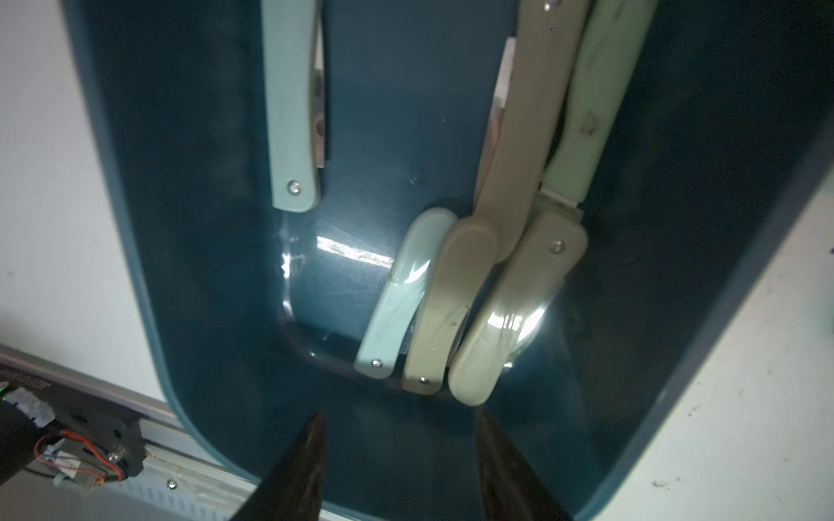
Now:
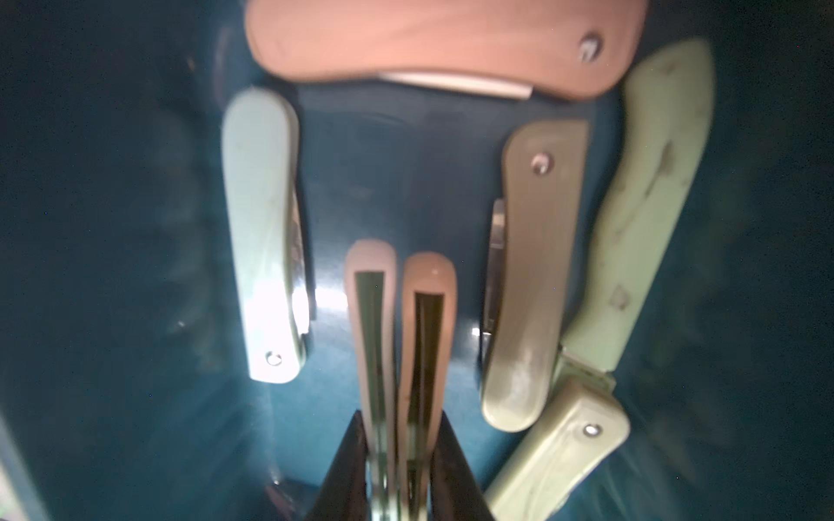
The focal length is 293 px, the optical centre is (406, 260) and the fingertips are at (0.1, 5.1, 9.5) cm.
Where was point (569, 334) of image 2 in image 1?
[548, 169]
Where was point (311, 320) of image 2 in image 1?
[326, 159]
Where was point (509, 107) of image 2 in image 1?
out of view
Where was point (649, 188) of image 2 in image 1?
[619, 10]
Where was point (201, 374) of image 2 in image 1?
[232, 197]
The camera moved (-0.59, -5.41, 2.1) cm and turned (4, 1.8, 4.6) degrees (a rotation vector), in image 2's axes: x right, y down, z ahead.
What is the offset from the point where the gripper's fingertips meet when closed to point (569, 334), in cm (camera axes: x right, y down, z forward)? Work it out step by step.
Match in image 1: (548, 169)
Lens distortion: small
With the camera's turn undone = (548, 169) rotated by (-4, -1.8, -4.6) degrees = (527, 182)
Disparity in y = 182 − 334 = -152 px
Pixels from centre = 182 − 260 = -78 px
Depth = (focal length × move down − pixels from centre × move ahead) / disparity = (293 × (-5.41) − (-78) × 2.1) / (-152) = (-1585.13 − (-163.8)) / (-152) = -1421.33 / (-152) = 9.4 cm
Right of the camera ≈ 5.2 cm
Down from the camera ≈ 2.2 cm
From the fingertips = (right, down, depth) − fingertips = (5.2, 2.2, 9.4) − (0.1, 5.1, 9.5) = (5.1, -2.9, -0.1) cm
Would the fingertips close on that exact spot? no
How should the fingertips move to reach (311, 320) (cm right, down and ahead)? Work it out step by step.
Match in image 1: (326, 159)
Lens distortion: small, but non-square pixels can throw off triangulation
Depth ≈ 11.8 cm
Right of the camera = (x − centre x) × depth / focal length = (311 − 406) × 11.8 / 293 = -3.8 cm
Down from the camera = (y − centre y) × depth / focal length = (320 − 260) × 11.8 / 293 = 2.4 cm
From the fingertips = (right, down, depth) − fingertips = (-3.8, 2.4, 11.8) − (0.1, 5.1, 9.5) = (-3.9, -2.7, 2.3) cm
Would the fingertips close on that exact spot? no
